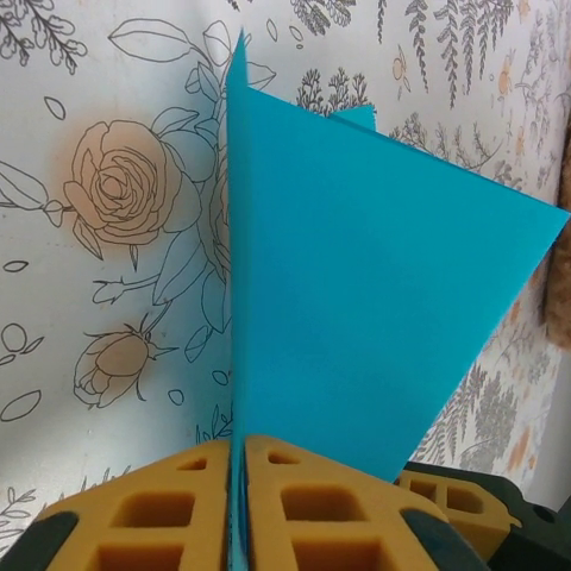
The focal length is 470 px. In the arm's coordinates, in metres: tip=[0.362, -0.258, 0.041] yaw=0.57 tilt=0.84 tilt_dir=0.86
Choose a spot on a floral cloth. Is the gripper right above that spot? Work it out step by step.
Floral cloth: pixel (41, 256)
Going straight down, the gripper lands at: (147, 412)
Error right in the image ≈ -0.022 m
Error up in the image ≈ 0.041 m
Image right, in the arm's axes = (cos(yaw), sin(yaw)) = (cos(0.57), sin(0.57)) = (0.842, 0.540)
Image up, in the arm's axes = (-sin(yaw), cos(yaw)) = (-0.540, 0.842)
Move = error right * image right + error up * image up = -0.022 * (0.842, 0.540) + 0.041 * (-0.540, 0.842) = (-0.041, 0.023) m
New position = tip + move = (0.362, -0.258) + (-0.041, 0.023) = (0.321, -0.235) m
Length of the move = sqrt((-0.041)^2 + 0.023^2) = 0.047 m
Lined up (within 0.02 m)? 0.047 >= 0.02, so no
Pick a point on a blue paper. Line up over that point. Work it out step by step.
Blue paper: pixel (382, 258)
Going straight down, the gripper lands at: (147, 412)
Error right in the image ≈ 0.036 m
Error up in the image ≈ 0.038 m
Image right, in the arm's axes = (cos(yaw), sin(yaw)) = (cos(0.57), sin(0.57)) = (0.842, 0.540)
Image up, in the arm's axes = (-sin(yaw), cos(yaw)) = (-0.540, 0.842)
Move = error right * image right + error up * image up = 0.036 * (0.842, 0.540) + 0.038 * (-0.540, 0.842) = (0.010, 0.051) m
New position = tip + move = (0.362, -0.258) + (0.010, 0.051) = (0.372, -0.207) m
Length of the move = sqrt(0.010^2 + 0.051^2) = 0.052 m
Lined up to begin with (within 0.02 m)? 0.052 >= 0.02, so no
